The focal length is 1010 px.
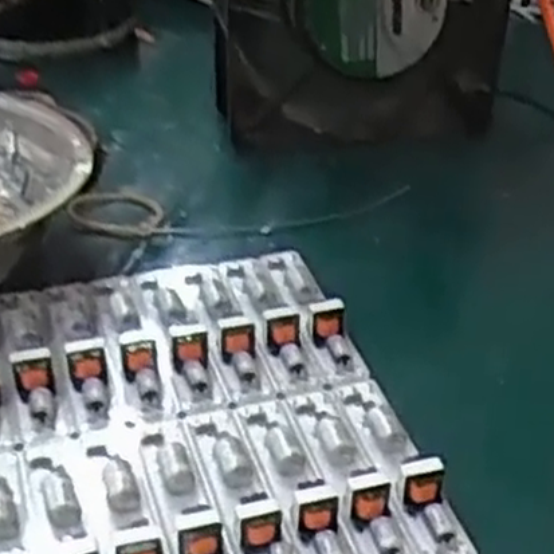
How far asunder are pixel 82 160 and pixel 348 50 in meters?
0.14

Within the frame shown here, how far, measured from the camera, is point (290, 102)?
1.465 feet

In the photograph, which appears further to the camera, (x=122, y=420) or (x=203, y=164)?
(x=203, y=164)

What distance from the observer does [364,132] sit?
456 mm

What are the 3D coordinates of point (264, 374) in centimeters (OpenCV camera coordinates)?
(-0.4, 3.0, 31.2)

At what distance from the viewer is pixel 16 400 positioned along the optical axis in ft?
0.99

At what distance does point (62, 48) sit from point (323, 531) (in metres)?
0.34

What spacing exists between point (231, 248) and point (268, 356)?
0.08 meters

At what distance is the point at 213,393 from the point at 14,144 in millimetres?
144

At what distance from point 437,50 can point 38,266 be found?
19.5 cm

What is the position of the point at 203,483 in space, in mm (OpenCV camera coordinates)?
(-20, 56, 274)

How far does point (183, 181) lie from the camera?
42.2 centimetres

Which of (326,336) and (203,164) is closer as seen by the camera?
(326,336)

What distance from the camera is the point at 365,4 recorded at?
0.43 m

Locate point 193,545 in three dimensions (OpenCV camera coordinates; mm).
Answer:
(-20, 66, 248)

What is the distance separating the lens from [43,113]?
0.39 metres

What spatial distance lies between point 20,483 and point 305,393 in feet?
0.28

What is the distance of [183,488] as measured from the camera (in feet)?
0.89

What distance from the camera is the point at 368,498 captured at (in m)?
0.26

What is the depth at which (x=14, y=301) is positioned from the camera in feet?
1.14
